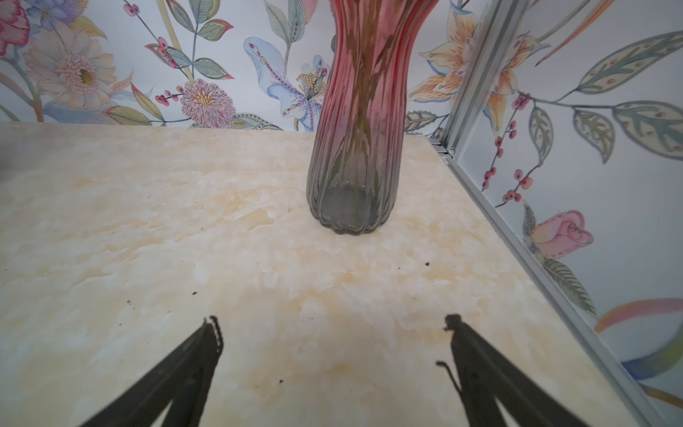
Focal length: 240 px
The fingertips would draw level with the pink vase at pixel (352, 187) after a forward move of 153 millimeters.
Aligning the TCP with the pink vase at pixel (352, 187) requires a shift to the right.
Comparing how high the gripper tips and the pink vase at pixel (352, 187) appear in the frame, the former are lower.
